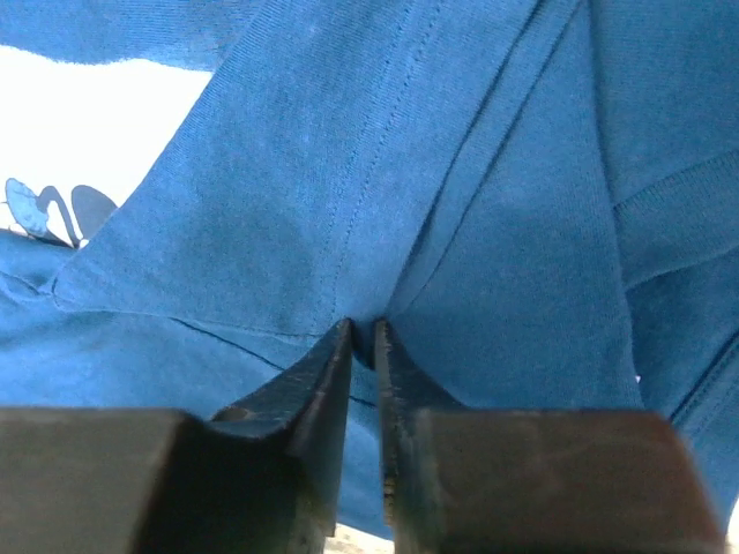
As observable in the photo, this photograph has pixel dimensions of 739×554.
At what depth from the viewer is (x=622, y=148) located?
0.333ft

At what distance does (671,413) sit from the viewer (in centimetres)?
12.5

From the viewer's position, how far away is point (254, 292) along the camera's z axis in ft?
0.490

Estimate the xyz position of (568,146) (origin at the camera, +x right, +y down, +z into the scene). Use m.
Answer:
(0.043, -0.029, 0.103)

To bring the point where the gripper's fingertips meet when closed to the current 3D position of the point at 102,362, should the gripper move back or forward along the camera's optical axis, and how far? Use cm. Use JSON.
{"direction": "forward", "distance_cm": 5.1}

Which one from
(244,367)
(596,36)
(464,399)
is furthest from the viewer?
(244,367)

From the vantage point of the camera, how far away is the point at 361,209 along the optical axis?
0.408 feet

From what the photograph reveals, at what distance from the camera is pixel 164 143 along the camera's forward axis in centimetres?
14.6

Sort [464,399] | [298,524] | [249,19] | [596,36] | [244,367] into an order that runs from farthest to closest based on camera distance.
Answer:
[244,367], [464,399], [249,19], [596,36], [298,524]

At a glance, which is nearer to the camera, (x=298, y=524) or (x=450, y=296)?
(x=298, y=524)

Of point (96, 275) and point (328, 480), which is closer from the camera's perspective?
point (328, 480)

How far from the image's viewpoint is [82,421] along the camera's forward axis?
3.3 cm

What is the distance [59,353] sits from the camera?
0.206 metres

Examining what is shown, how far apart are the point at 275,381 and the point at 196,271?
0.072 m

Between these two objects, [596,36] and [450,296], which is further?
[450,296]

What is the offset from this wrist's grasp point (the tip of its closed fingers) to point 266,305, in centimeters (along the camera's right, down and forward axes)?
(-3.2, -0.8, 0.1)

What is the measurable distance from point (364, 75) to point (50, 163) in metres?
0.129

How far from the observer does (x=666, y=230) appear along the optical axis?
10.5 centimetres

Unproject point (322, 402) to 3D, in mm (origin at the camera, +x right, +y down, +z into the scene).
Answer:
(-11, 24, 86)

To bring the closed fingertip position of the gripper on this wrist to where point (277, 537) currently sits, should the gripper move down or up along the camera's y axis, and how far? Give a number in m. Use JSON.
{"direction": "down", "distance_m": 0.019}

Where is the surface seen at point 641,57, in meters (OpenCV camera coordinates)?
(0.055, -0.045, 0.093)

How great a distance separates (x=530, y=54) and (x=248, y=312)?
0.112 meters

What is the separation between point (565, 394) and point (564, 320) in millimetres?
24

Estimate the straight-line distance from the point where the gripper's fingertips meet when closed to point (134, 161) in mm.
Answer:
96

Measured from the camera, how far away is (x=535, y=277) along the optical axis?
0.119 m

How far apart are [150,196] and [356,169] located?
0.069 m
